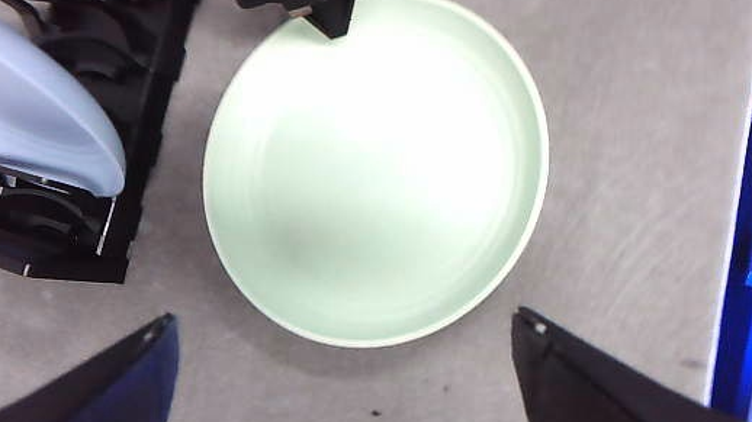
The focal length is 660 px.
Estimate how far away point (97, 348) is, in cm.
44.1
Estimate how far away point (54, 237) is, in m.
0.433
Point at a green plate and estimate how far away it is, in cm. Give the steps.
Position in the image: (375, 166)
Edge pixels: (212, 239), (541, 103)
Size in pixels = √((541 − 212)² + (239 − 103)²) = 356 px
Actual size ≈ 20.1 cm
Distance = focal length × actual size ÷ size in pixels = 660 × 20.1 ÷ 356 = 37.3 cm
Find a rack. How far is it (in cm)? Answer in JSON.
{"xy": [140, 70], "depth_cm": 43.7}
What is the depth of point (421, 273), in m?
0.364
